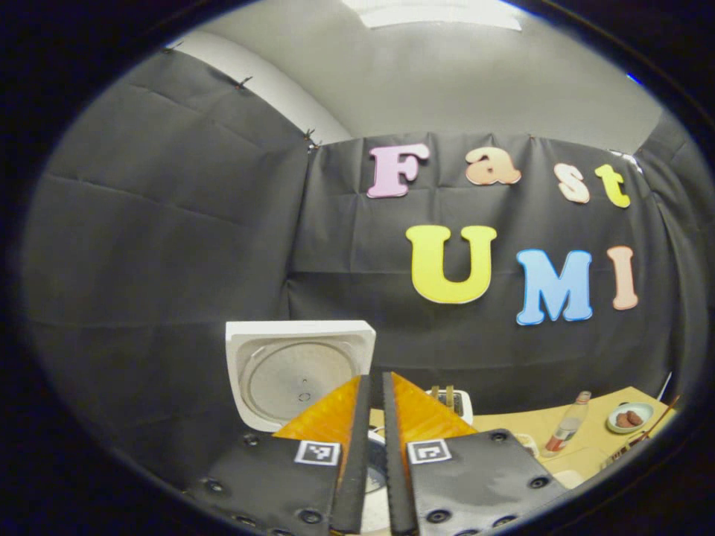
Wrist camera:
Is the spot at column 188, row 282 nearer the camera than the spot at column 296, row 193, or is it the reverse? -> the spot at column 188, row 282
Now determine: the spot at column 334, row 167 or the spot at column 179, row 290, which is farther from the camera? -> the spot at column 334, row 167
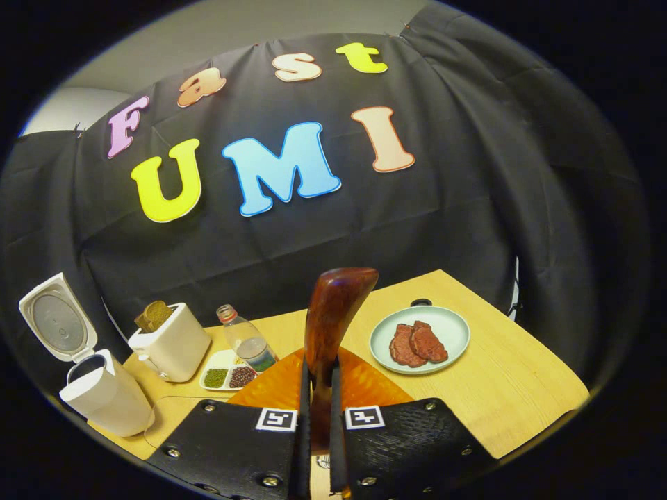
Is the spot at column 347, row 402 nearer the camera than the spot at column 333, row 157, or is it the reverse? -> the spot at column 347, row 402
